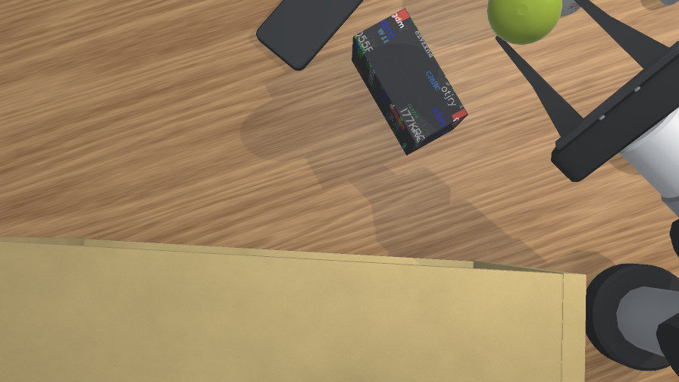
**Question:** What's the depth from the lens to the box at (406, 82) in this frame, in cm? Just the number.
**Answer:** 54.6

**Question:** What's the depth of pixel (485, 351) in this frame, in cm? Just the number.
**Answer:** 34.7

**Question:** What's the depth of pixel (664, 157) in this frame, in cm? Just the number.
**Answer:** 44.5

